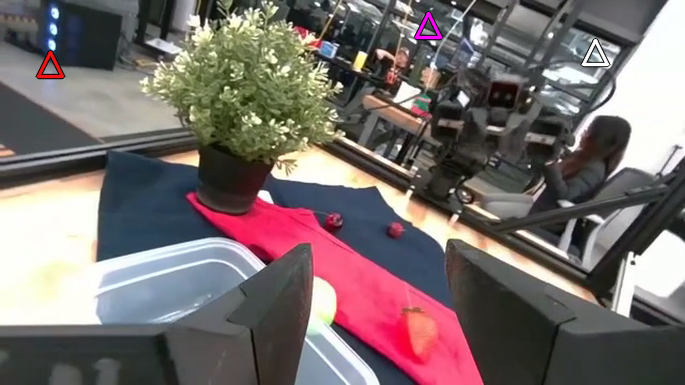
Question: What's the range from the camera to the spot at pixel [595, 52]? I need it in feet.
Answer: 13.0 ft

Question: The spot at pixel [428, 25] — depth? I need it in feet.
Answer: 13.1 ft

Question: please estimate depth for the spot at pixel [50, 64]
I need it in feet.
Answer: 8.8 ft

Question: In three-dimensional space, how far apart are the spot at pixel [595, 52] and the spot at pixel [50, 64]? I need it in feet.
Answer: 17.7 ft

